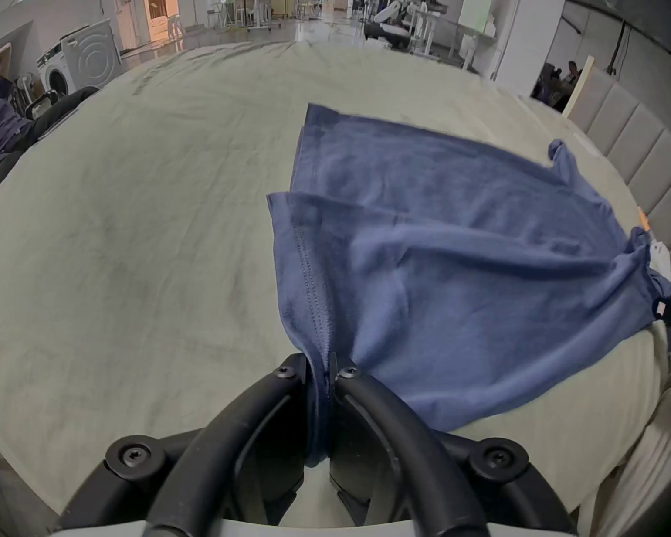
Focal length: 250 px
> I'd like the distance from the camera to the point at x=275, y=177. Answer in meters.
0.216 meters
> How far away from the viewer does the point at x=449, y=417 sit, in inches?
5.0 inches
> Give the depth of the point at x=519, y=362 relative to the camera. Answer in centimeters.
14.4 centimeters
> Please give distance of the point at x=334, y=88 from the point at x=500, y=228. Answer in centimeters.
34.3 centimeters
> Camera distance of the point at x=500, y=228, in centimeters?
21.4 centimeters
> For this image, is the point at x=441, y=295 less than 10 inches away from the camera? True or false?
true
